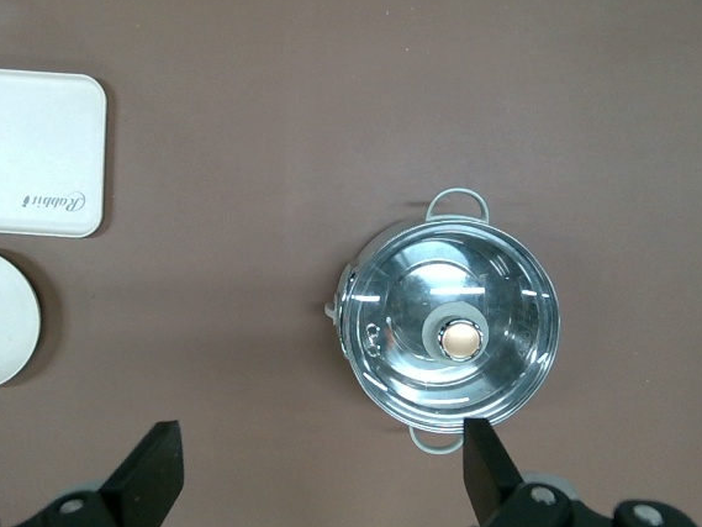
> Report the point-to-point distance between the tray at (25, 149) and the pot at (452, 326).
Approx. 613 mm.
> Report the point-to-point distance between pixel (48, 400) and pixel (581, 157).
Approx. 818 mm.
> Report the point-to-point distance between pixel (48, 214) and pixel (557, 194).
Approx. 698 mm.
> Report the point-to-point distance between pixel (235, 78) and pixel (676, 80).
Approx. 595 mm.
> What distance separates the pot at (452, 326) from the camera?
Approx. 486 mm.
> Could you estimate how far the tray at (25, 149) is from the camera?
Approx. 648 mm.
